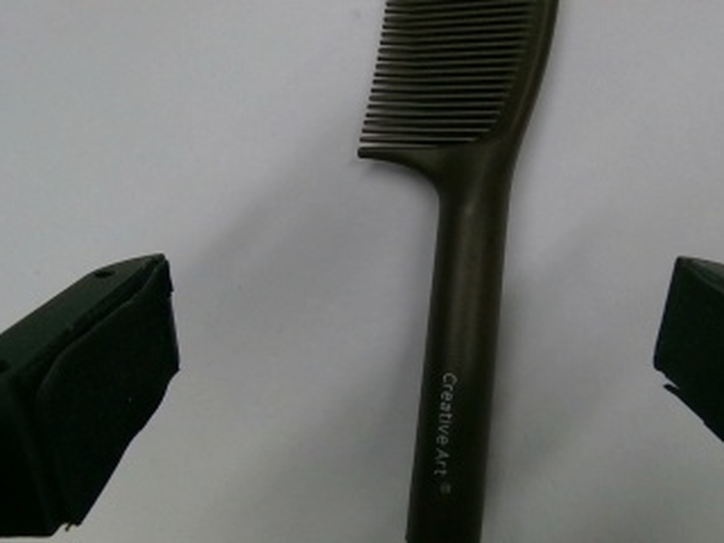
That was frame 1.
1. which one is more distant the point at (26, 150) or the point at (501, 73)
the point at (26, 150)
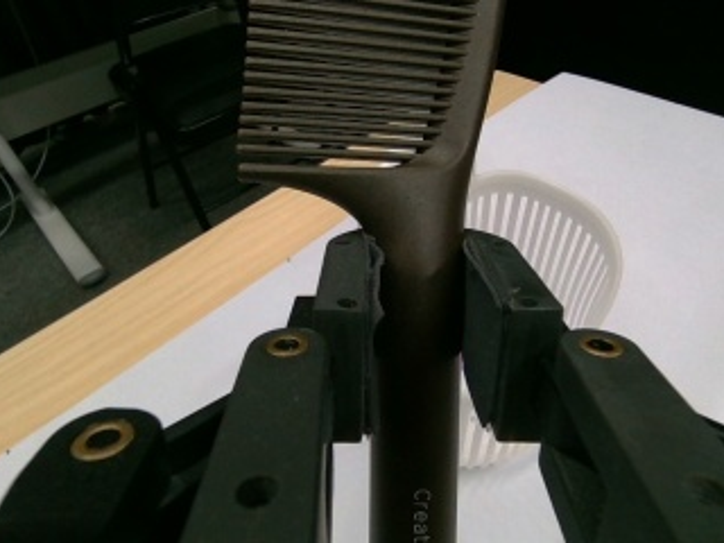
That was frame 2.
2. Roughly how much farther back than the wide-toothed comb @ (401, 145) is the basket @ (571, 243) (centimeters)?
around 15.7 cm
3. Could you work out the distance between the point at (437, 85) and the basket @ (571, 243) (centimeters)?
around 18.6 cm
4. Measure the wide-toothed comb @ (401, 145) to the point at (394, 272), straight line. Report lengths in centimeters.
around 2.6 cm
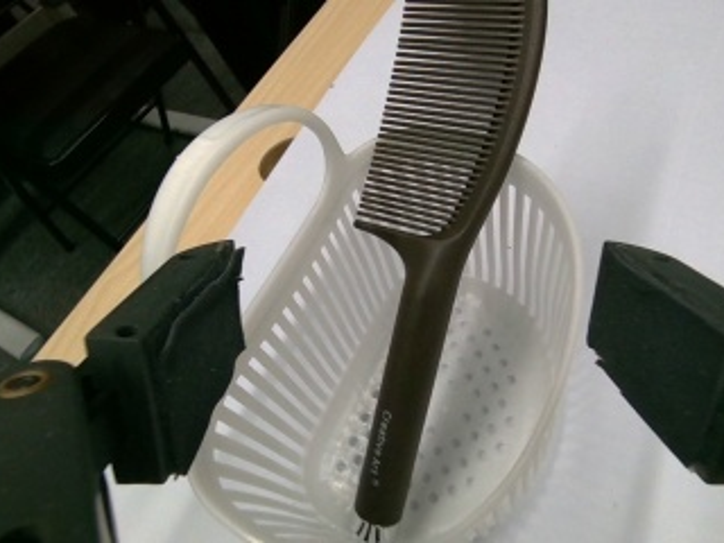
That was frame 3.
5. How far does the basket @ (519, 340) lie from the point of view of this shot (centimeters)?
around 21.5 cm
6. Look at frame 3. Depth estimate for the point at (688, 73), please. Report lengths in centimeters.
around 28.8 cm
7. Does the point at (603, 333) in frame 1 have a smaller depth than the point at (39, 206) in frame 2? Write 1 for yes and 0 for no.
1
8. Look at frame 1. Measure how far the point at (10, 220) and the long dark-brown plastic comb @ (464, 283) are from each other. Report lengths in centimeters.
around 16.5 cm
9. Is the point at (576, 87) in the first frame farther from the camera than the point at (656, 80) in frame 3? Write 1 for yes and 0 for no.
0
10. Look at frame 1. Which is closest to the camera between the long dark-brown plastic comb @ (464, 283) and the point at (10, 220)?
the long dark-brown plastic comb @ (464, 283)
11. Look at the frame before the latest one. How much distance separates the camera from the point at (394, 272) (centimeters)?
around 9.9 cm
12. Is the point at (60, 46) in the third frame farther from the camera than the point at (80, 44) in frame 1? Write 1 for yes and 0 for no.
1
